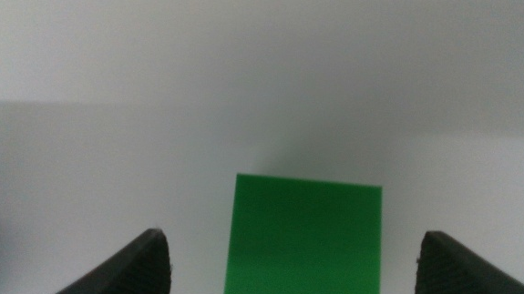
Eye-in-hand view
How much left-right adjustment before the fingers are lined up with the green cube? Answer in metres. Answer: Right by 0.005m
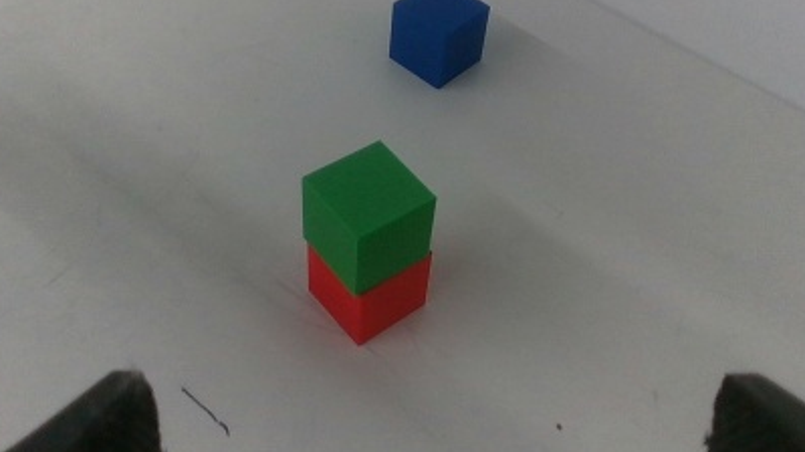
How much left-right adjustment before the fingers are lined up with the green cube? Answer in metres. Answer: Left by 0.016m
